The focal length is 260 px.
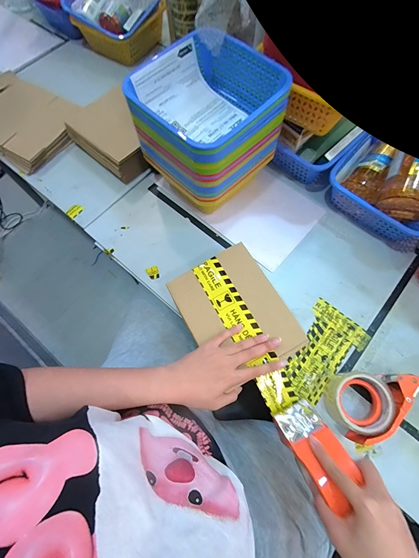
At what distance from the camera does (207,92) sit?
0.54m

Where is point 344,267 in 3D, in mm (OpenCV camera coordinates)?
(285, -24, 555)

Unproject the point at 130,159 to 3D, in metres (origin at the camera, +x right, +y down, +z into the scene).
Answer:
(-0.179, -0.270, 0.602)

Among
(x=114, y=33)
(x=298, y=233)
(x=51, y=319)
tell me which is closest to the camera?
(x=298, y=233)

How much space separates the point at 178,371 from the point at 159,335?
0.18 m

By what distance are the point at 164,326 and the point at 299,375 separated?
10.94 inches

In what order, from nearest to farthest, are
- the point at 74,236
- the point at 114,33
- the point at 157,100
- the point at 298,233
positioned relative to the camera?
the point at 157,100
the point at 298,233
the point at 114,33
the point at 74,236

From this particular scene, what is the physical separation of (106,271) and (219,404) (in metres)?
1.16

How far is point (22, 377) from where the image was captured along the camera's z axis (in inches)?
12.71

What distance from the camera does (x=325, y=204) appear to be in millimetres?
617

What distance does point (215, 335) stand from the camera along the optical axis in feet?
1.31

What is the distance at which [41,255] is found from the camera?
1422 mm

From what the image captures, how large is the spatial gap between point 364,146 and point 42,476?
766 millimetres

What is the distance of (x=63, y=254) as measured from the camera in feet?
4.69

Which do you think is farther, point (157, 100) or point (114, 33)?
point (114, 33)

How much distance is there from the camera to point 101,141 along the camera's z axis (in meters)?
0.67

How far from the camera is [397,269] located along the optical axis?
552 mm

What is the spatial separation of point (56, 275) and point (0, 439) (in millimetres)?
1353

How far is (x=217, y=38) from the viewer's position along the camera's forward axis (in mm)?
481

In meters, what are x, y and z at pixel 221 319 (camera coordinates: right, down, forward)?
(0.019, 0.065, 0.410)

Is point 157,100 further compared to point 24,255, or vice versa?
point 24,255

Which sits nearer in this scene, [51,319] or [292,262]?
[292,262]

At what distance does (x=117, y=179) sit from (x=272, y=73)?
39.4 centimetres
